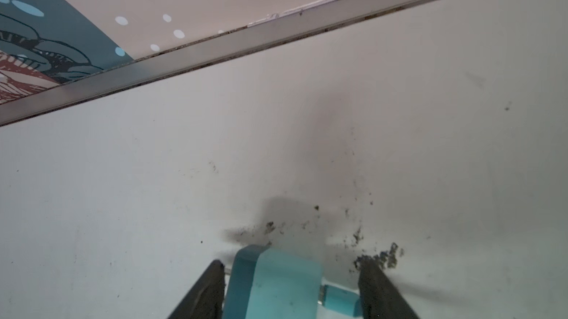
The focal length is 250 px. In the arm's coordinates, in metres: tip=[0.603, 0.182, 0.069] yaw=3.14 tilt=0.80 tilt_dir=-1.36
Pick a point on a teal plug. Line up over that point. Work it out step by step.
Teal plug: at (274, 294)
Where the gripper would land: (304, 257)
Offset right in the picture ~ -0.014 m
Offset up in the picture ~ -0.014 m
Picture right, in the arm's axes = (cos(yaw), sin(yaw)) = (cos(3.14), sin(3.14)) = (-1.000, 0.002)
Picture up, in the arm's axes = (-sin(yaw), cos(yaw)) = (-0.002, -1.000)
Move = offset right * picture right + offset up * picture up = -0.014 * (-1.000, 0.002) + (-0.014) * (-0.002, -1.000) = (0.014, 0.014) m
New position = tip + move = (0.603, 0.182) + (0.014, 0.014) = (0.617, 0.196) m
Distance to move = sqrt(0.014**2 + 0.014**2) = 0.01980 m
Lined up already (within 0.02 m)? 0.01980 < 0.02, so yes
